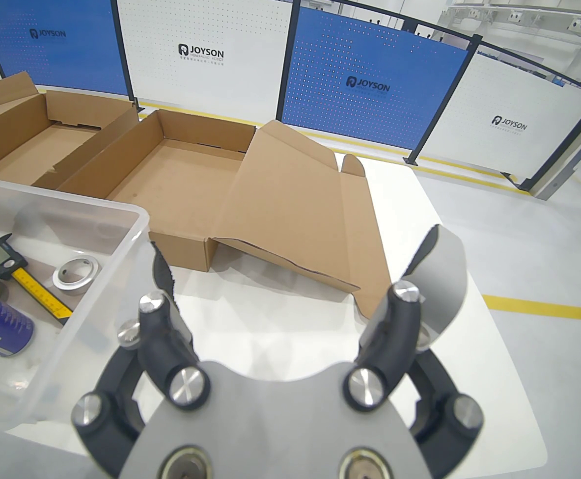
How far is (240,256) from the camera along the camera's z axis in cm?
33.9

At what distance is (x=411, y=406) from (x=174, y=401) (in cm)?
29.0

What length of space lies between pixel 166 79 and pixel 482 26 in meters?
3.219

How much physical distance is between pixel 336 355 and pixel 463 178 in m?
2.784

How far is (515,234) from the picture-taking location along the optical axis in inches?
73.50

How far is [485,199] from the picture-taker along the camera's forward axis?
2.153 metres

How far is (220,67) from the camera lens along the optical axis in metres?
1.991

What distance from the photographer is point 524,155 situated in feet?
7.664

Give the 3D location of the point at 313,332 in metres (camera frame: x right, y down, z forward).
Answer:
(0.028, 0.112, 0.289)

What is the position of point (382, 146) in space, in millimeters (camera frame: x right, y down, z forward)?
(977, -985, 2461)

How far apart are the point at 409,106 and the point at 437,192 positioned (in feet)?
2.771

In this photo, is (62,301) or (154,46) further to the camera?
(154,46)

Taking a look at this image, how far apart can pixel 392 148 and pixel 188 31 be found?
2206mm

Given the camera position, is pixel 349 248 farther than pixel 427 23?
No

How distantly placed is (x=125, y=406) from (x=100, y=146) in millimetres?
477

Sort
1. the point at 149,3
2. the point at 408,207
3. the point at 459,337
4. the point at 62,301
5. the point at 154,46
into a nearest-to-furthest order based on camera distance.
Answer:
1. the point at 62,301
2. the point at 459,337
3. the point at 408,207
4. the point at 149,3
5. the point at 154,46

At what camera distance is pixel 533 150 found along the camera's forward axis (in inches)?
89.64

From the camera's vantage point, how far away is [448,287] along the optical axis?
0.085 m

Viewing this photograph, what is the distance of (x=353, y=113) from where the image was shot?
2219mm

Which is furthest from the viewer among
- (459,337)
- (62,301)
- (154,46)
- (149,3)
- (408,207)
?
(154,46)

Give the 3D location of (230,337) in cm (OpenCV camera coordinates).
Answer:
(-6.8, 11.1, 26.6)

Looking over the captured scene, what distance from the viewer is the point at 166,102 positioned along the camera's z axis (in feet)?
7.386

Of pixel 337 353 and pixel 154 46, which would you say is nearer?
pixel 337 353
